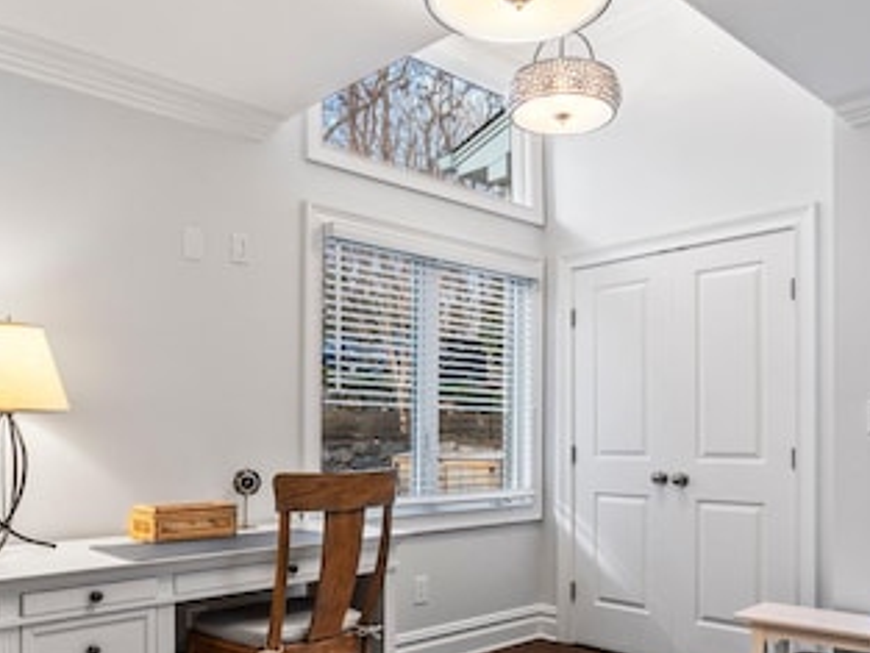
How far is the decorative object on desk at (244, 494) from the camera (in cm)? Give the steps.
Edges: (257, 469), (240, 526)
Actual span ~ 22.9 cm
Span in pixels = sqrt((257 - 240)**2 + (526 - 469)**2) = 59 px
Focal length ~ 830 px
Depth = focal length * actual span / span in pixels = 830 * 22.9 / 59 = 322.2 cm
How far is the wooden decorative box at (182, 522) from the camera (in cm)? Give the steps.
Edges: (127, 525), (238, 519)
Actual span ~ 37.6 cm
Span in pixels = sqrt((238 - 127)**2 + (525 - 519)**2) = 111 px
Depth = focal length * actual span / span in pixels = 830 * 37.6 / 111 = 281.2 cm
